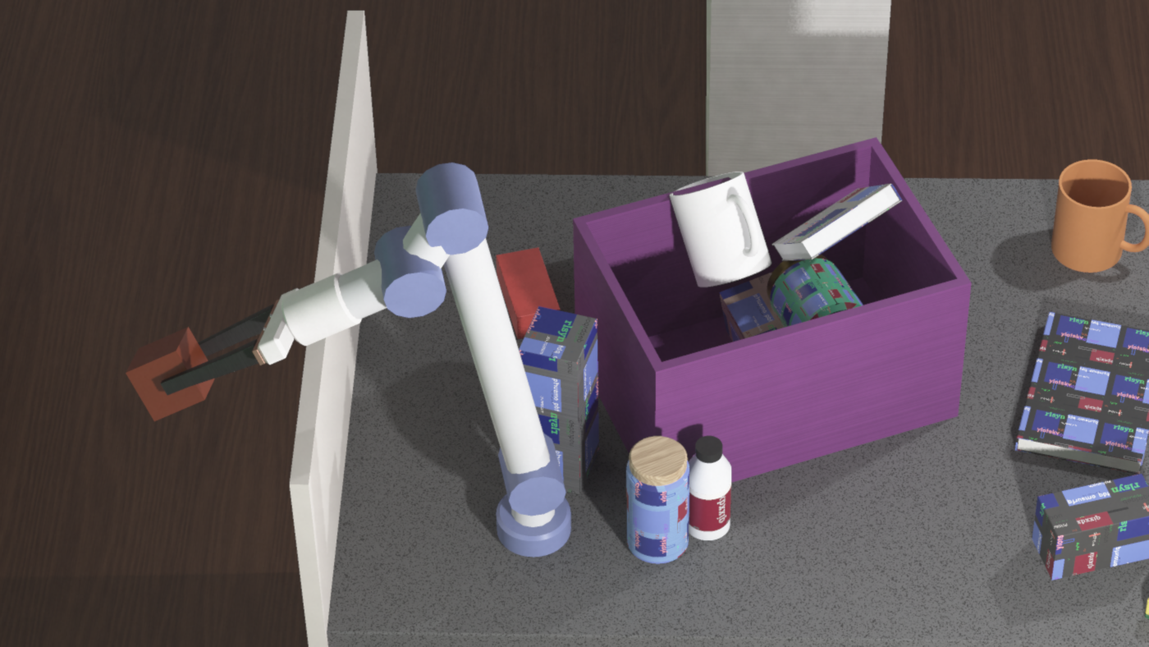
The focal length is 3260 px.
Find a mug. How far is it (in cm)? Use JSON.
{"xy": [1094, 217], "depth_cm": 391.4}
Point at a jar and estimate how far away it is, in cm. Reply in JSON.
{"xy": [657, 500], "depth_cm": 358.3}
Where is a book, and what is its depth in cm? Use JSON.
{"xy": [837, 222], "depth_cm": 361.9}
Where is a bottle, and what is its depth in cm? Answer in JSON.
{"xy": [709, 490], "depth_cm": 362.9}
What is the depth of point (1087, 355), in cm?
385.2
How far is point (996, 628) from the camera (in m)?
3.59
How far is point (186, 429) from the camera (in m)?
4.90
